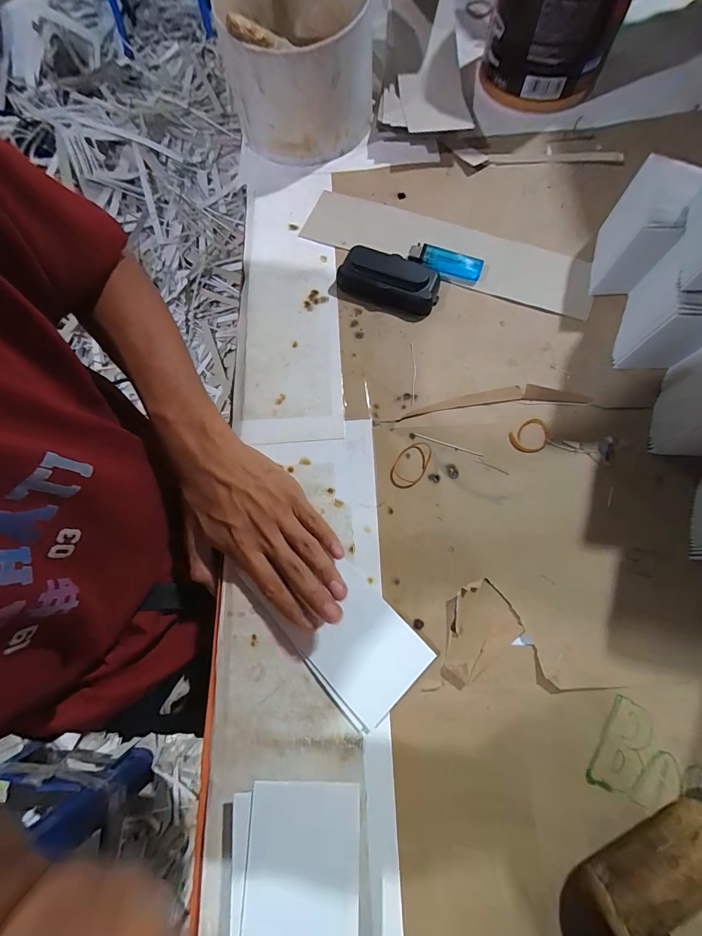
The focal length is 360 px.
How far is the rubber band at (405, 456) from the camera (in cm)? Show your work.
Opposite edges: (422, 442), (399, 489)
True size ≈ 4.9 cm
Size in pixels = √((422 − 399)² + (489 − 442)²) = 52 px
Distance = focal length × true size / size in pixels = 360 × 4.9 / 52 = 33.9 cm
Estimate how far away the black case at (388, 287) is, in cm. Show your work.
Opposite edges: (339, 266), (437, 301)
True size ≈ 11.0 cm
Size in pixels = √((437 − 339)² + (301 − 266)²) = 104 px
Distance = focal length × true size / size in pixels = 360 × 11.0 / 104 = 38.1 cm
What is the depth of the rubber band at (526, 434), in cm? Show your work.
Opposite edges: (508, 436), (549, 436)
True size ≈ 3.9 cm
Size in pixels = 549 − 508 = 41 px
Distance = focal length × true size / size in pixels = 360 × 3.9 / 41 = 34.2 cm
